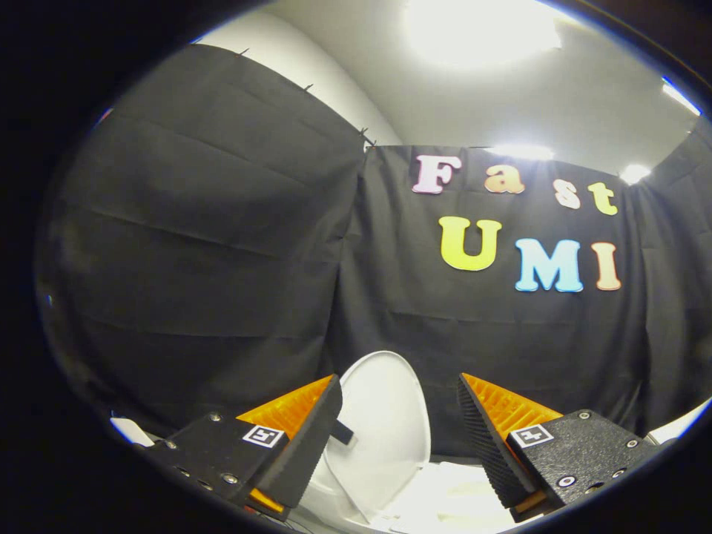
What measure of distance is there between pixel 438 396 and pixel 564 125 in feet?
10.420

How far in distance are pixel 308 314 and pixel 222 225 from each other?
546mm

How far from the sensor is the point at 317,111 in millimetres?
1060

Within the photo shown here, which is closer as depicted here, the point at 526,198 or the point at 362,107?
the point at 526,198

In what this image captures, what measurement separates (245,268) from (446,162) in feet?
4.286

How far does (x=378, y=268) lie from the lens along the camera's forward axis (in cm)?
115.9

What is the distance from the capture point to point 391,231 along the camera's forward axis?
1219 mm

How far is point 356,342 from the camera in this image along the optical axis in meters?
1.070

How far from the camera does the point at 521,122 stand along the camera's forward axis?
71.80 inches

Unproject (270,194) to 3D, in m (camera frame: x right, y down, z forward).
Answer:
(-0.351, -0.324, 0.888)

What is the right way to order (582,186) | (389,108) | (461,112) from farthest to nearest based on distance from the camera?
(389,108), (461,112), (582,186)

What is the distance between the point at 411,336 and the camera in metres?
1.042

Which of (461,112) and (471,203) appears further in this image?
(461,112)

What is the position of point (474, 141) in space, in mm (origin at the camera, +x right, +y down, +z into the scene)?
(1429, -1936, 2504)

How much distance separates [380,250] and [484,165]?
0.916m

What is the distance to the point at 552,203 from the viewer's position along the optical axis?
1.003 metres

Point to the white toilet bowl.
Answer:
(443, 497)

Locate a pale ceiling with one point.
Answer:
[592, 96]

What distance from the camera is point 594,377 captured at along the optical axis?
623mm
